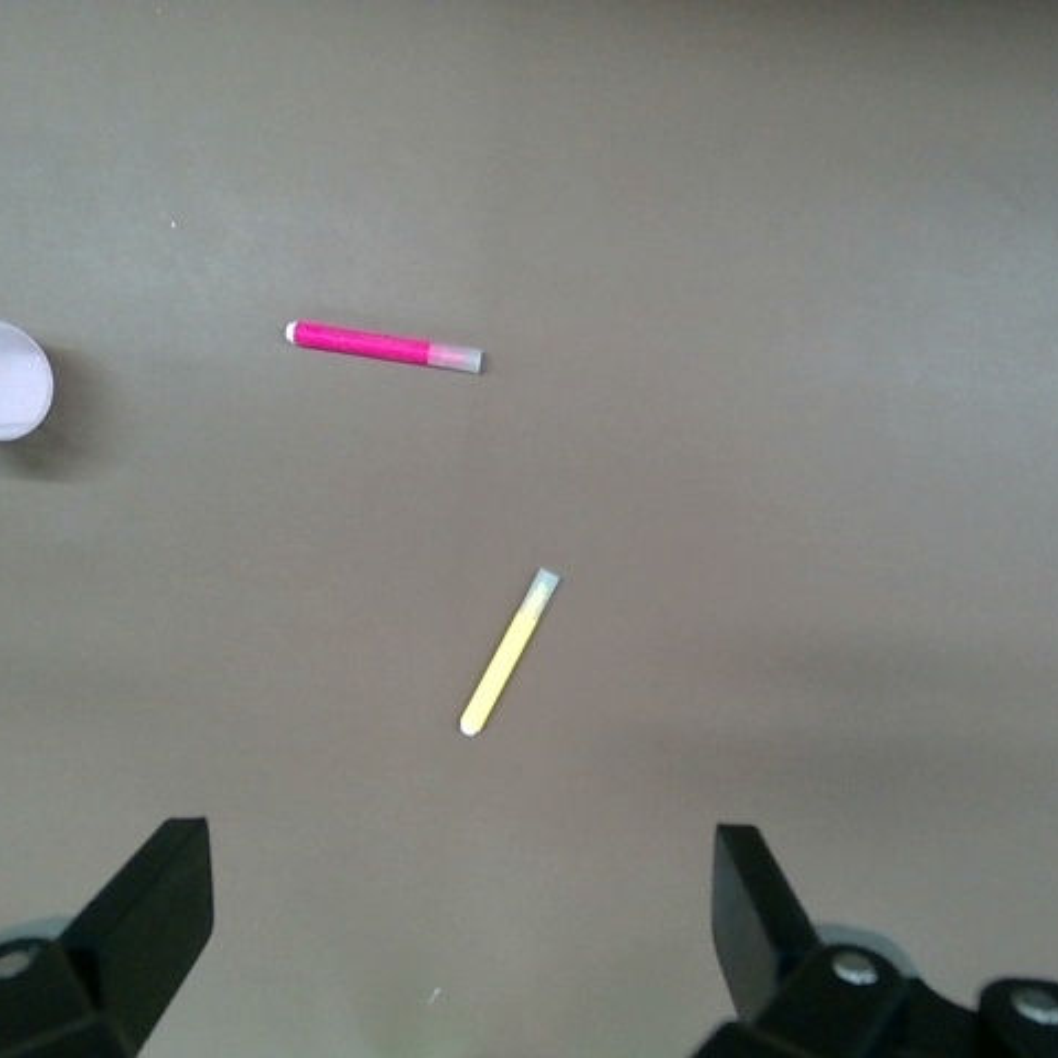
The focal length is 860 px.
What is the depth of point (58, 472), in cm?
60.2
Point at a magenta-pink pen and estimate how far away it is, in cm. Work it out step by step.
Pixel: (314, 336)
Opposite edges: (285, 331), (481, 361)
Span in pixels = sqrt((481 - 285)**2 + (361 - 331)**2) = 198 px
Actual span ~ 13.5 cm
Distance from the camera = focal length * actual span / span in pixels = 860 * 13.5 / 198 = 58.6 cm
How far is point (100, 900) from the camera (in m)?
0.121
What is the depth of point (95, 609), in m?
0.617
